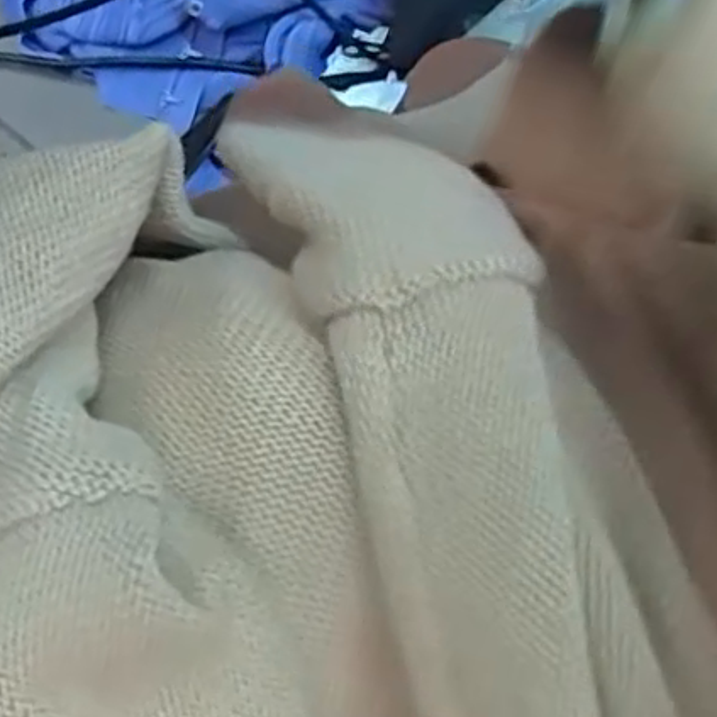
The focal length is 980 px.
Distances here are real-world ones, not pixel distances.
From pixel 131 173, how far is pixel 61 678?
0.384ft

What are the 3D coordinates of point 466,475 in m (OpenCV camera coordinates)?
(0.021, 0.023, 0.195)

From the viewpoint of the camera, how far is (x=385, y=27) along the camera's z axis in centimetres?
67.1

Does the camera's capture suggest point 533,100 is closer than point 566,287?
No

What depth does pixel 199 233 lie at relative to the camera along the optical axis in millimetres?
271

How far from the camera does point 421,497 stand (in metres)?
0.199

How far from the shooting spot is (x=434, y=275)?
8.25 inches

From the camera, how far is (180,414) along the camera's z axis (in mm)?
218

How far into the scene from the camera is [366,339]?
20.9 centimetres

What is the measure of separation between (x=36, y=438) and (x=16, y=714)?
2.01 inches

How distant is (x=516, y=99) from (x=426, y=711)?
211 millimetres

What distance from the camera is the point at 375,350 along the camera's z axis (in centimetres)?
20.8

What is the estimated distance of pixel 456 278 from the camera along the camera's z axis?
0.689 ft

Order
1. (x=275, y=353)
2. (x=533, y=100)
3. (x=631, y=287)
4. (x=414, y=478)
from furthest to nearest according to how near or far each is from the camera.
(x=533, y=100) → (x=631, y=287) → (x=275, y=353) → (x=414, y=478)

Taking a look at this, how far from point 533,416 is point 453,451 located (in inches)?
0.68

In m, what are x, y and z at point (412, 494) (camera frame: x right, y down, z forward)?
(0.011, 0.027, 0.200)

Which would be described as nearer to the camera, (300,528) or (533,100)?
(300,528)

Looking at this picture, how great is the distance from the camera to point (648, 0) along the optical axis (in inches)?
7.75

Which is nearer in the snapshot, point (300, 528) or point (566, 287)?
point (300, 528)

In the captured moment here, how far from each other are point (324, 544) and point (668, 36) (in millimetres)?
127

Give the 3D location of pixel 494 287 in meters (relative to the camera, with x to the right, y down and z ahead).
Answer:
(0.029, -0.016, 0.211)

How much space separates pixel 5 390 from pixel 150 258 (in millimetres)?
78

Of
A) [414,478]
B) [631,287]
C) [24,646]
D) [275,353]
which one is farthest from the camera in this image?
[631,287]
